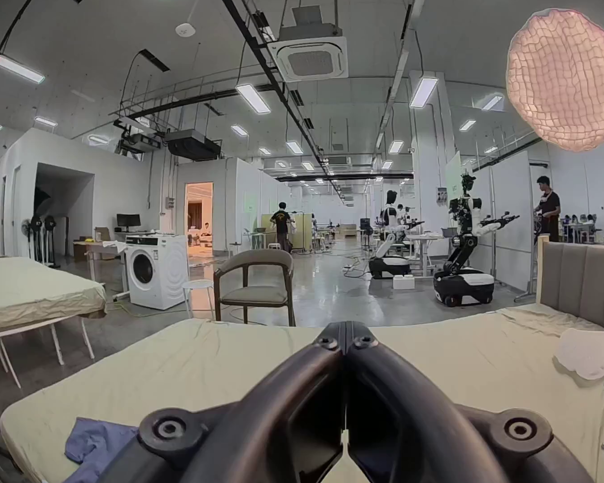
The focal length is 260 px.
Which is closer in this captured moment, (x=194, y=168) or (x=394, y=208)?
(x=394, y=208)

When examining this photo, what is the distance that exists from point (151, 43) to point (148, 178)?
4.321m

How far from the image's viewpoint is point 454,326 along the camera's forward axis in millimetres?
1009

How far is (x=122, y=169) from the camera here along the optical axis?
6434 millimetres

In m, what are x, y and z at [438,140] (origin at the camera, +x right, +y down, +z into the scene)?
(3.529, -2.642, 5.632)

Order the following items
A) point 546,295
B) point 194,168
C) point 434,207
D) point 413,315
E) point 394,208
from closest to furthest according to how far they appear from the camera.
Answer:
point 546,295 < point 413,315 < point 394,208 < point 434,207 < point 194,168

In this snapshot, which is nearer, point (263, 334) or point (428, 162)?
point (263, 334)

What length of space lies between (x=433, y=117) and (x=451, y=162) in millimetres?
2638

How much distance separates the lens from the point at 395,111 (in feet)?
22.809

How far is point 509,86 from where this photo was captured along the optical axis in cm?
100.5

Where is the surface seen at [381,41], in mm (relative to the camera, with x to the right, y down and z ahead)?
(1649, -4555, 4372)

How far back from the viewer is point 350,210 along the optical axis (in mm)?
8166

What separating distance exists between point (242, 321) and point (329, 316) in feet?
3.074

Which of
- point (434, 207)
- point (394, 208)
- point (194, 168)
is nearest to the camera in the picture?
point (394, 208)

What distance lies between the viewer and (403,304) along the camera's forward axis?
284.7 cm

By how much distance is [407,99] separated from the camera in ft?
20.388

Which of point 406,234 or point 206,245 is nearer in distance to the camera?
point 406,234

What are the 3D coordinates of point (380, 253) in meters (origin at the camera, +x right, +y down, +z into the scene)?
(1.379, 0.229, 4.339)

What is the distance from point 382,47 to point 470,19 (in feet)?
7.254

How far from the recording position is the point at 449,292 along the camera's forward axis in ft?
8.105

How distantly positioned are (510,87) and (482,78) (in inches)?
256.49

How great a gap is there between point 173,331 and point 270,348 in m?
0.524

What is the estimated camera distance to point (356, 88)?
6500 mm
